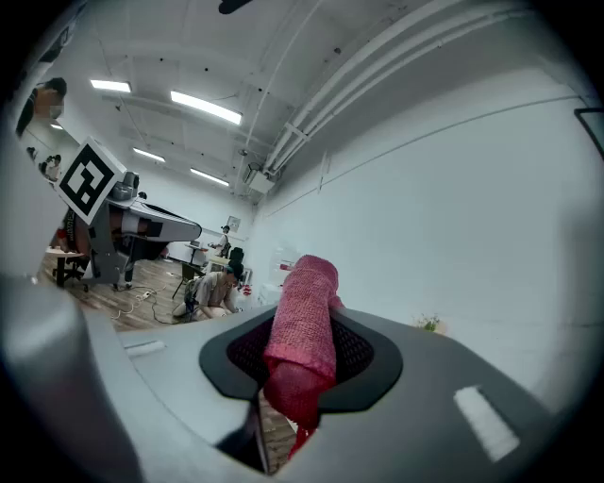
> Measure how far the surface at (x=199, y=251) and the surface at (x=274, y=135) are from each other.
~4.01 m
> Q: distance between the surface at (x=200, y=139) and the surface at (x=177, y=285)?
Looks like 3.42 m.
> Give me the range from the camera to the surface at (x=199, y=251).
The surface at (x=199, y=251) sits about 3.94 m away.
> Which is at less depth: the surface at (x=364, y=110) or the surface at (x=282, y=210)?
That's the surface at (x=364, y=110).
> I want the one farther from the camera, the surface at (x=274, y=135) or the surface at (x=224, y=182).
That would be the surface at (x=224, y=182).
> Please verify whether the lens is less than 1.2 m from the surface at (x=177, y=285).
No
